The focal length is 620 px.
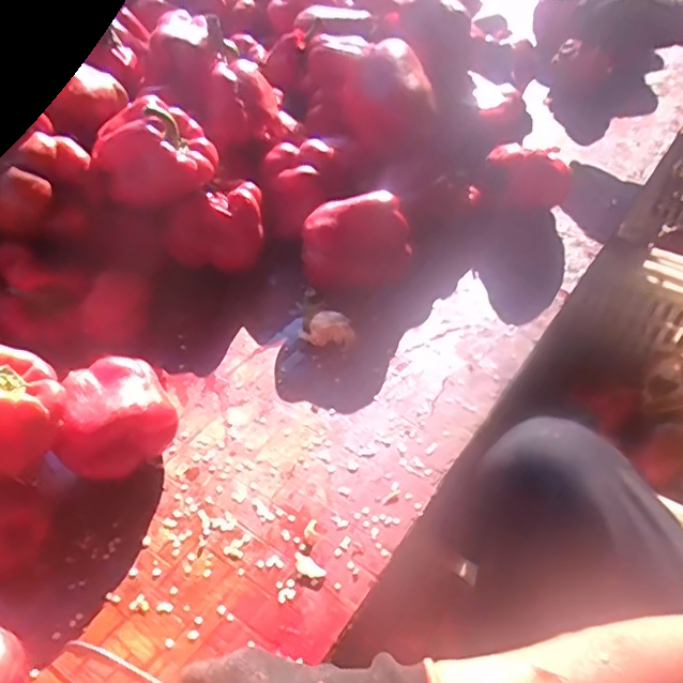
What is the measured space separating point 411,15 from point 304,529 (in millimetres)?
670

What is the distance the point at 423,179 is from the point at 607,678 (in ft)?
1.761

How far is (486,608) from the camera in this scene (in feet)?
1.643

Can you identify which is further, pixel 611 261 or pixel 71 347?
pixel 611 261

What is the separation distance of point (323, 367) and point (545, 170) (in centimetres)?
34.9

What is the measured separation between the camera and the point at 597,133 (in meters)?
1.036

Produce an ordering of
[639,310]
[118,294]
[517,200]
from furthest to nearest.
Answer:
[639,310]
[517,200]
[118,294]

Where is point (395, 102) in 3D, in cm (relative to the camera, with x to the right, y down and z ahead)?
(5.9, -25.9, 67.5)

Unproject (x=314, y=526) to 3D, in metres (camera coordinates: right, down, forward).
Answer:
(-0.020, 0.138, 0.466)

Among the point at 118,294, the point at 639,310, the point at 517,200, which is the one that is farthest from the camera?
the point at 639,310

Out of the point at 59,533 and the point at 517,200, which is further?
the point at 517,200

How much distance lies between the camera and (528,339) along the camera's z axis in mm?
613

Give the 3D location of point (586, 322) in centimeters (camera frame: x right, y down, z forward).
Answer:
(32.7, -2.5, 83.3)

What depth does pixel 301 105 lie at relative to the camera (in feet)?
2.701

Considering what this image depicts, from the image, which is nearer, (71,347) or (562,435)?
(562,435)

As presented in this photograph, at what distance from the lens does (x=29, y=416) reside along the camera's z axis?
412 millimetres

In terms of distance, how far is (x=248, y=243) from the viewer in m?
0.632

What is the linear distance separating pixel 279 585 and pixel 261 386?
0.182 m

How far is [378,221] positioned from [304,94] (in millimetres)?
304

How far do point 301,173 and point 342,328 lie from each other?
0.638ft

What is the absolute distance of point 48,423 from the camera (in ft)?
1.382

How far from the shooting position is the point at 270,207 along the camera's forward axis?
2.318 ft

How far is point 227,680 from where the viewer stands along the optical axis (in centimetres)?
33.3
